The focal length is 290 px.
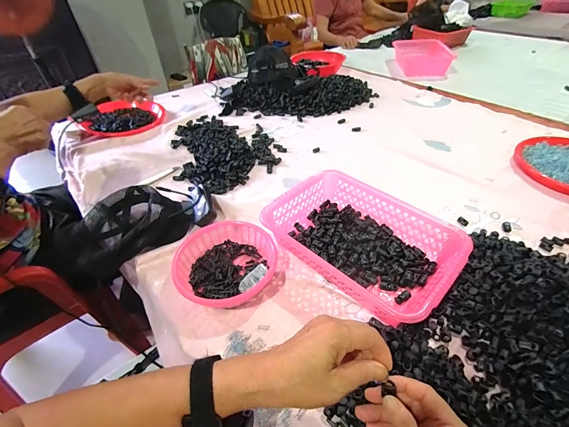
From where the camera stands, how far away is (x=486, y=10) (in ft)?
6.900

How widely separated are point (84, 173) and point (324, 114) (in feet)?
2.433

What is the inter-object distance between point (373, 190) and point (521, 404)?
36.7 centimetres

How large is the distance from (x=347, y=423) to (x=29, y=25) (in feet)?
7.301

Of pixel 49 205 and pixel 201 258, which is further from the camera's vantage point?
pixel 49 205

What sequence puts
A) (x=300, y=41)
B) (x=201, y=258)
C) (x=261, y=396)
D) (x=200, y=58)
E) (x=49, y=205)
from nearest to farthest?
(x=261, y=396)
(x=201, y=258)
(x=49, y=205)
(x=200, y=58)
(x=300, y=41)

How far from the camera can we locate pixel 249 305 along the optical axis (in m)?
0.466

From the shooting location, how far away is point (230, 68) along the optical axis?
1.576m

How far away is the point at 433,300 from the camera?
1.255ft

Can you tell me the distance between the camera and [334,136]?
87.0cm

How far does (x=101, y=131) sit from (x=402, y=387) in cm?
102.3

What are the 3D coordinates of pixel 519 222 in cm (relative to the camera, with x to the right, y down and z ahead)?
(47.7, 1.8, 57.9)

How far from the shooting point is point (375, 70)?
1315 millimetres

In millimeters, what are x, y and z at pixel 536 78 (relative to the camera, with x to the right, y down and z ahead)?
(1040, -557, 1179)

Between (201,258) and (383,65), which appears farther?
(383,65)

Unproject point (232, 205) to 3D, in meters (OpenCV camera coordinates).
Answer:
(-0.114, -0.018, 0.626)

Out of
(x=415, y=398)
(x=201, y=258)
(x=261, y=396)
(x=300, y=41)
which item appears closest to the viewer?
(x=261, y=396)

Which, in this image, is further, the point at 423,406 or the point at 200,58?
the point at 200,58

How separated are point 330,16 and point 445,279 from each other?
1896 millimetres

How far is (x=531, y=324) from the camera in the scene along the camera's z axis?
1.272 ft

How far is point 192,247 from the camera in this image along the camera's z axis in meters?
0.523

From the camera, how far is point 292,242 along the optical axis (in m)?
0.499

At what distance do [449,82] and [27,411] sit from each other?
1.522 meters
